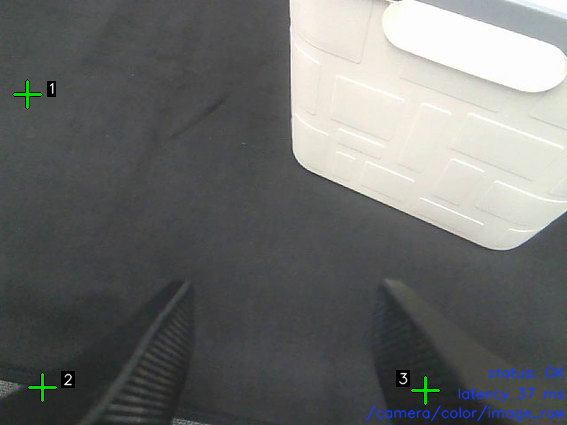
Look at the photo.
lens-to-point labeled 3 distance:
0.086 m
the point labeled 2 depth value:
0.069 m
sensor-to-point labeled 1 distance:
0.448 m
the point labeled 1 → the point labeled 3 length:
0.480 m
